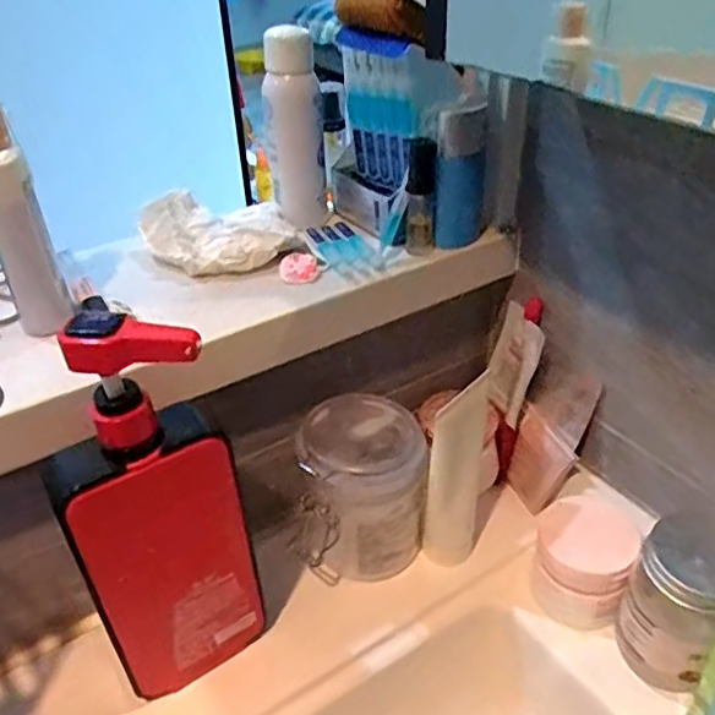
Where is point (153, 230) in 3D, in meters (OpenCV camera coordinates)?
(-0.152, -0.094, 0.517)

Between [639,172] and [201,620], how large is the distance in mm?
407

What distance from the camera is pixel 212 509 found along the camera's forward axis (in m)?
0.409

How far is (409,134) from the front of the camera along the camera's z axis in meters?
0.523

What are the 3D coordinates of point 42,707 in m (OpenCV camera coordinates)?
(-0.215, 0.239, 0.475)

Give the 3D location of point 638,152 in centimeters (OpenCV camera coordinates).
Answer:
(18.0, -13.1, 44.4)

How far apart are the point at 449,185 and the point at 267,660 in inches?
14.48

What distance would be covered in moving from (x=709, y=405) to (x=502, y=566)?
20.2 cm

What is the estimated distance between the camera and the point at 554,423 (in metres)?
0.594

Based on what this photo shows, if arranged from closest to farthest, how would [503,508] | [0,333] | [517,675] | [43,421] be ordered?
[43,421], [0,333], [517,675], [503,508]

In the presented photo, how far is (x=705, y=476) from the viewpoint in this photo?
48.7 cm

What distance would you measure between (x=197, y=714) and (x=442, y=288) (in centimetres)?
35.1

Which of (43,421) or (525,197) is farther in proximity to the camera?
(525,197)

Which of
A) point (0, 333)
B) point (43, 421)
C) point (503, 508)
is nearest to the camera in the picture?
point (43, 421)

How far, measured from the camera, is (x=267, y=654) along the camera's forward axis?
1.636 feet

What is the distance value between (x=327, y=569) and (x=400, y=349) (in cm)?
18.3

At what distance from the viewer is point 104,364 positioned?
32.8 cm

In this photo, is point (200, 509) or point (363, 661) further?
point (363, 661)

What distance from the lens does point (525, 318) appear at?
0.580 metres

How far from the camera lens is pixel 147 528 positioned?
389mm

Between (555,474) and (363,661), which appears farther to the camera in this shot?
(555,474)

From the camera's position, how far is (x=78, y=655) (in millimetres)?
492

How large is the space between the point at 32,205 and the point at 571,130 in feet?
1.167
